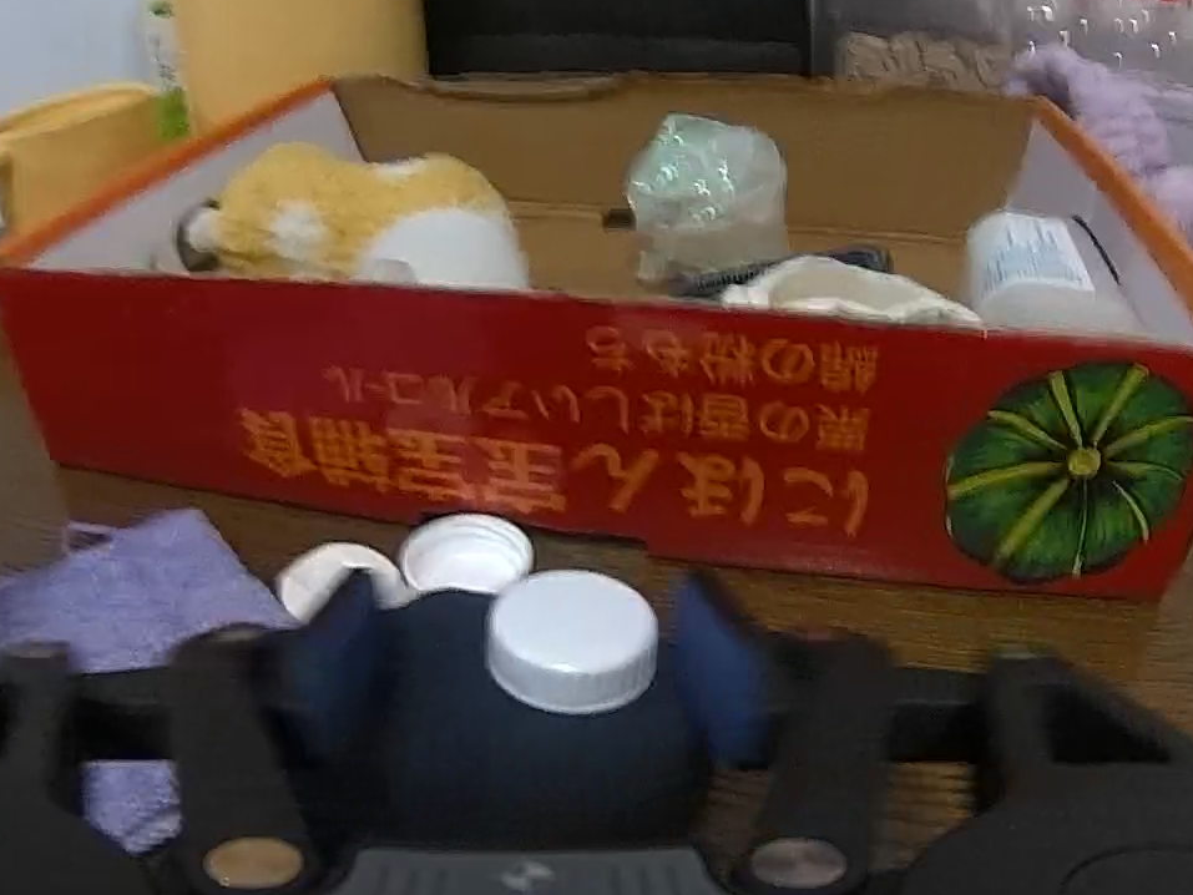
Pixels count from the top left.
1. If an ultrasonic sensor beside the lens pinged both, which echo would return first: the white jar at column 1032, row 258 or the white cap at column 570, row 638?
The white cap
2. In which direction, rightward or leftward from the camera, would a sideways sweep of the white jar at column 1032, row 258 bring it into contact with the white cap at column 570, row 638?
Leftward
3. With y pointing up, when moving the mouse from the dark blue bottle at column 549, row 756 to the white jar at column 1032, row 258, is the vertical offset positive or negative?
Positive
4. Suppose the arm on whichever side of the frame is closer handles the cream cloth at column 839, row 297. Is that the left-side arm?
No
